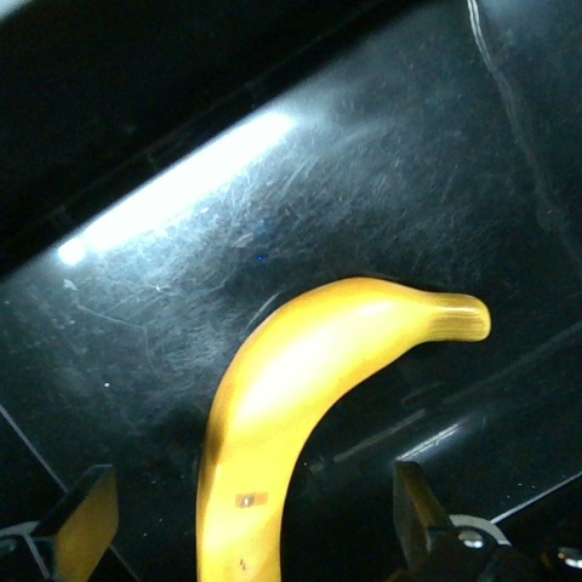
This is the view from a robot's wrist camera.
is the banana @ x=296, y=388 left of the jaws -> no
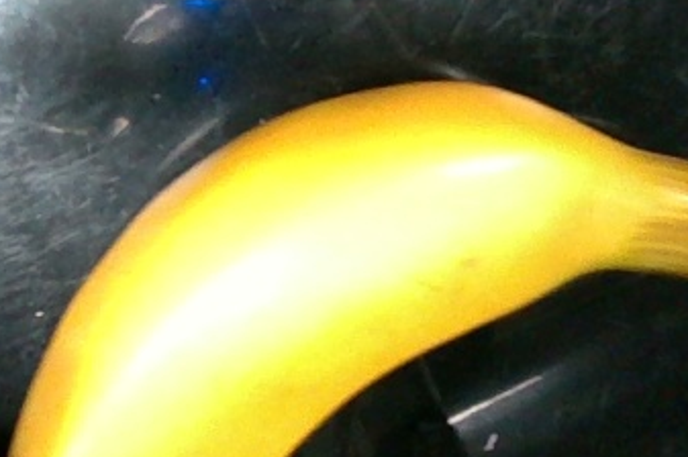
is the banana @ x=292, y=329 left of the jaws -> no
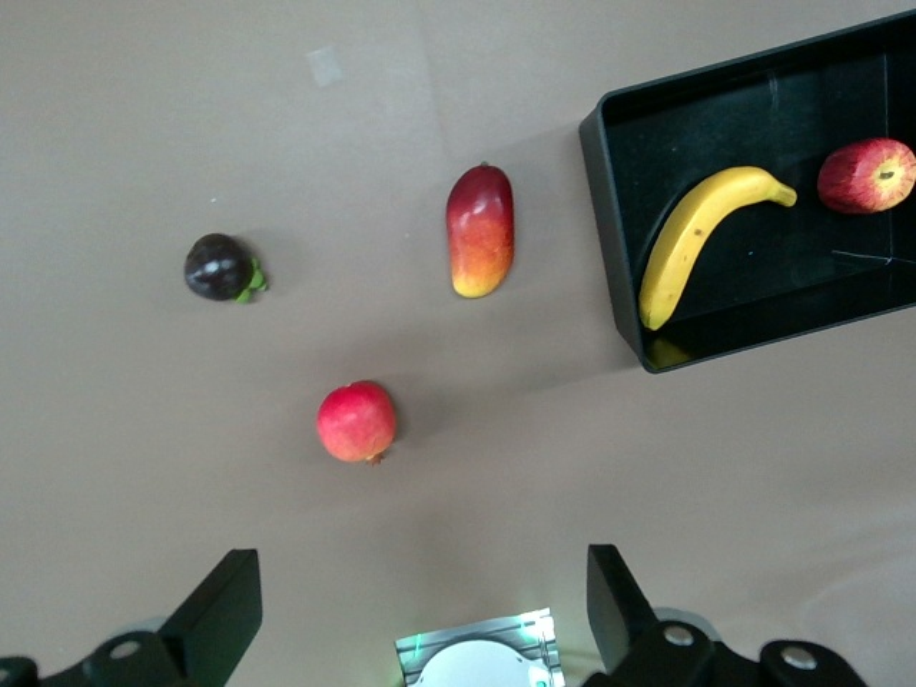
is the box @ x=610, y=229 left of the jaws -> no
